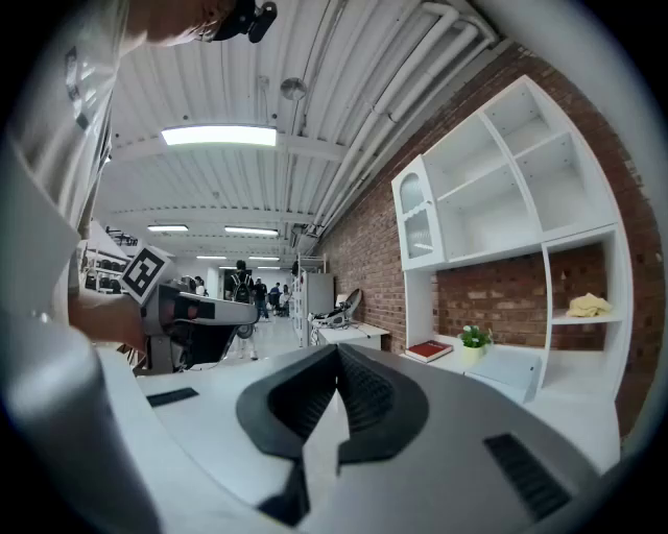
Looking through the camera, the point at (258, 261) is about 435 cm away.
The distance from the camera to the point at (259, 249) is 441 cm.
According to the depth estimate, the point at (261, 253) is 448 cm from the camera.
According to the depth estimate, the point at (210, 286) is 437 cm from the camera.
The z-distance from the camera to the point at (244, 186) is 233 cm.
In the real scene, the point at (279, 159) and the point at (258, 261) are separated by 322 cm, point to point.
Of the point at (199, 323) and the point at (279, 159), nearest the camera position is the point at (199, 323).
